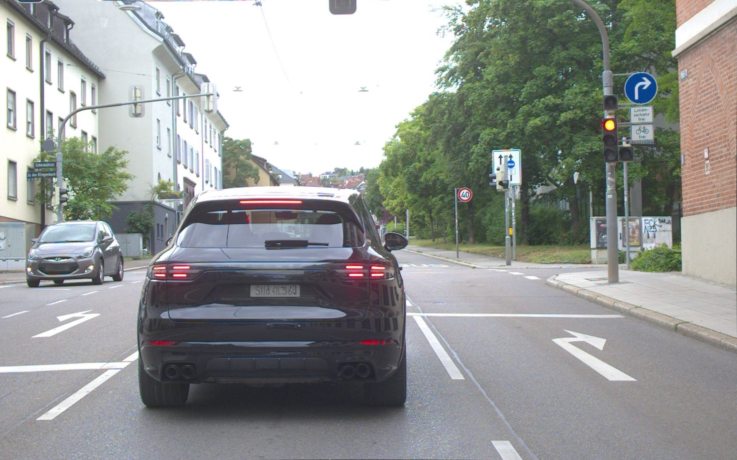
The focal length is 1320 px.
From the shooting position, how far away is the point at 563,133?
46.5 m

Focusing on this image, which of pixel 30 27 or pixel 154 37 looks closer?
pixel 30 27

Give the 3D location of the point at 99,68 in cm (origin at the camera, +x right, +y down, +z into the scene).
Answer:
(-1416, -827, 6985)

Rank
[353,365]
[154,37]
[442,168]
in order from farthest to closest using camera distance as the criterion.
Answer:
[154,37] → [442,168] → [353,365]

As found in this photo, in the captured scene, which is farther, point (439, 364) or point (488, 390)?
point (439, 364)

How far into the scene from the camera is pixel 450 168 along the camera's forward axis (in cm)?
6694

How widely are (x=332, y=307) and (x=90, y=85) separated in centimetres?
6100

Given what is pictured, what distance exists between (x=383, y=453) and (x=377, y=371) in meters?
1.06

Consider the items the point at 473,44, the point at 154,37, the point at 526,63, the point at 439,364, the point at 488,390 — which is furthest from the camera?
the point at 154,37

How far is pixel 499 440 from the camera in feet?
28.3

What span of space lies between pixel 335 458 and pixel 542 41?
4055 cm

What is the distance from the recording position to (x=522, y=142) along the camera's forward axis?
48.1 meters

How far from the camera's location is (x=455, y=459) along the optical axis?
789cm

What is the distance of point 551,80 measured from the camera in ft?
156

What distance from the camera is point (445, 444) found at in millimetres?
8483

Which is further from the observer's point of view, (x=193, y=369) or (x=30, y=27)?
(x=30, y=27)

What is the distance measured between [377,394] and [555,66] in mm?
38551

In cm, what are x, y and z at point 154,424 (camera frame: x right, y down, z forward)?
(-149, 139, 928)

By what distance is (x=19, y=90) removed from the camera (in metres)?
53.6

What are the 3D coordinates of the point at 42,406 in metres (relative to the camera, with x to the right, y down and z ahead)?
(-2.48, 1.38, 10.09)

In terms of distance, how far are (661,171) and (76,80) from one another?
3024cm

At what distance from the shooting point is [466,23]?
59201 mm

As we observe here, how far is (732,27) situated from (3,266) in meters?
28.3
